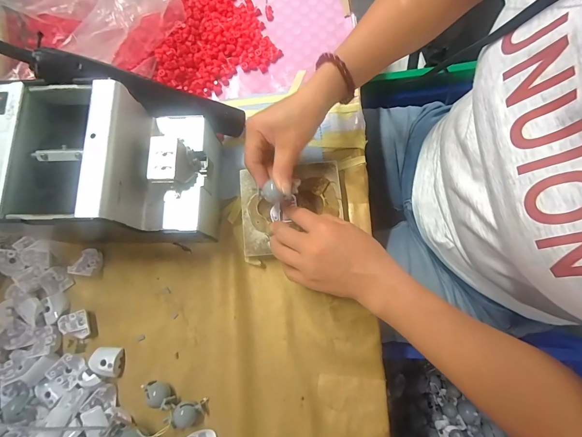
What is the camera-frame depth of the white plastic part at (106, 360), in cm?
36.0
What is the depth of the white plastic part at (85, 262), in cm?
38.2
